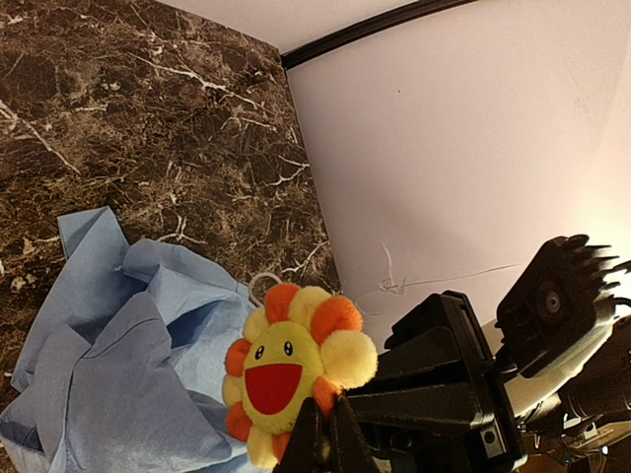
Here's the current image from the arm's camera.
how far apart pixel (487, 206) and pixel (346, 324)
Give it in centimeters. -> They're about 65.6 cm apart.
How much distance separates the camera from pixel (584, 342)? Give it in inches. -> Estimated at 3.3 in.
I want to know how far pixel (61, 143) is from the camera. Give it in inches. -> I'd say 10.9 in.
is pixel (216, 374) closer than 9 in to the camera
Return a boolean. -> false
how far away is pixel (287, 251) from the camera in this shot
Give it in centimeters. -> 61.1 cm.
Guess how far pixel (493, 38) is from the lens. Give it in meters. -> Roughly 0.569 m.
